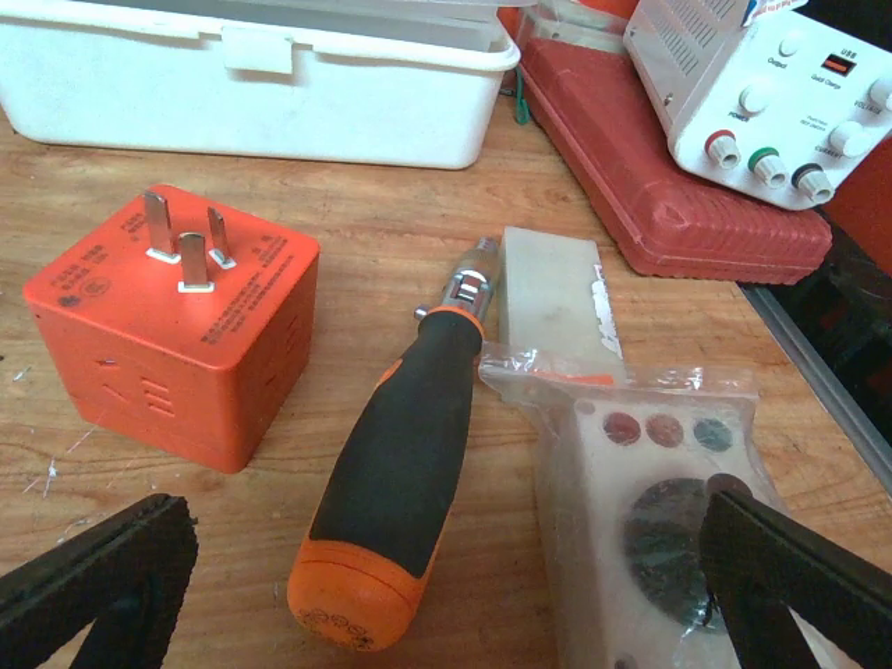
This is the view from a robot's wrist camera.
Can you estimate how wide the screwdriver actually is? 1.4 inches
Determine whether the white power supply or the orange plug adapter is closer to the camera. the orange plug adapter
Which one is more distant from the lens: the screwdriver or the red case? the red case
